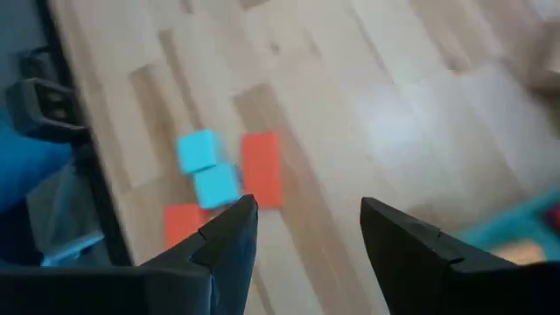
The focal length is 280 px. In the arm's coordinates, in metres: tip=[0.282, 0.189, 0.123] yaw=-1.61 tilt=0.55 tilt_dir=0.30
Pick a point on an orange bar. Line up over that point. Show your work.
Orange bar: at (261, 169)
Going straight down, the gripper lands at: (328, 206)
Gap right in the picture ~ -0.052 m
Gap up in the picture ~ 0.029 m
Picture right, in the arm's axes = (cos(yaw), sin(yaw)) = (cos(-1.61), sin(-1.61)) = (-0.039, -0.999)
Picture up, in the arm's axes = (-sin(yaw), cos(yaw)) = (0.999, -0.039)
Move = gap right * picture right + gap up * picture up = -0.052 * (-0.039, -0.999) + 0.029 * (0.999, -0.039) = (0.031, 0.051) m
New position = tip + move = (0.282, 0.189) + (0.031, 0.051) = (0.313, 0.240) m
Distance to move = sqrt(0.031**2 + 0.051**2) = 0.060 m
Lined up already (within 0.02 m)? 0.060 >= 0.02, so no
